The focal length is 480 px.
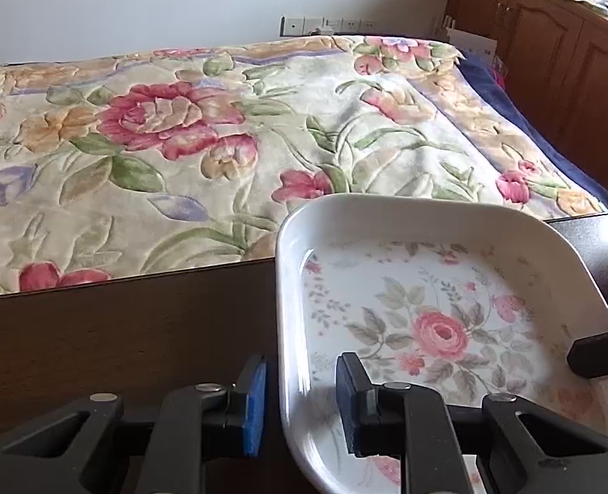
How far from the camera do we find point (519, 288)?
0.212 m

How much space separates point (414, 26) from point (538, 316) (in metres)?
2.041

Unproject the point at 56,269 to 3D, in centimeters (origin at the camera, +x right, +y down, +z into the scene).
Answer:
(-30.5, 2.6, 53.9)

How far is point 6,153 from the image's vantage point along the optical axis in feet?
2.209

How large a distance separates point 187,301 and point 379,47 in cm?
109.7

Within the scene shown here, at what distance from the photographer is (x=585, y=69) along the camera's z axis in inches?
51.30

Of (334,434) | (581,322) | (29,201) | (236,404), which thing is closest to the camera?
(236,404)

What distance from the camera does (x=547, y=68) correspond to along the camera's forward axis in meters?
1.455

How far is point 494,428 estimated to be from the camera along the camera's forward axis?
0.276 feet

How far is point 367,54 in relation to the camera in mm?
1096

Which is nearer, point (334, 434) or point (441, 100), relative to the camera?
point (334, 434)

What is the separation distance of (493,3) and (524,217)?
1806 millimetres

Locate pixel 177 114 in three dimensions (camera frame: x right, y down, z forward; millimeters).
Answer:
(-227, -237, 820)

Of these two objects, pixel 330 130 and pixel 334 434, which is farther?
pixel 330 130

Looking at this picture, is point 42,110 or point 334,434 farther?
point 42,110

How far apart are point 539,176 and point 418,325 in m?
0.761

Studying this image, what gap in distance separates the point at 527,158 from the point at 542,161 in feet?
0.118

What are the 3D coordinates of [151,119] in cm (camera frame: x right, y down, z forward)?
(-26.8, -22.4, 79.9)

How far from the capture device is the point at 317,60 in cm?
105.5

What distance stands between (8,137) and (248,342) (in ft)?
2.477

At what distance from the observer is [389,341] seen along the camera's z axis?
184 mm

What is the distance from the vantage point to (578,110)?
137.5 centimetres

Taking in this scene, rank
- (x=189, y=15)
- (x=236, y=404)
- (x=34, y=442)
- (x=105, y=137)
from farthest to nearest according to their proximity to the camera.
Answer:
(x=189, y=15) → (x=105, y=137) → (x=236, y=404) → (x=34, y=442)
